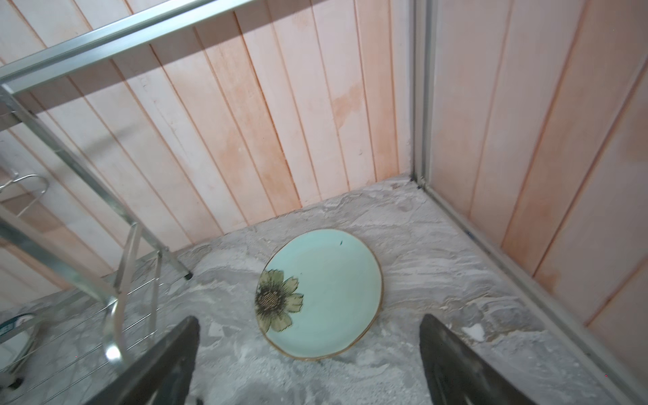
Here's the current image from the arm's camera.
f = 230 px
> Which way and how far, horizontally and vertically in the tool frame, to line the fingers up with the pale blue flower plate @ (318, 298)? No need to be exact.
Go 1 centimetre to the right and 20 centimetres down.
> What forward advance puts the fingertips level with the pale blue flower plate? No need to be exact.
19 centimetres.
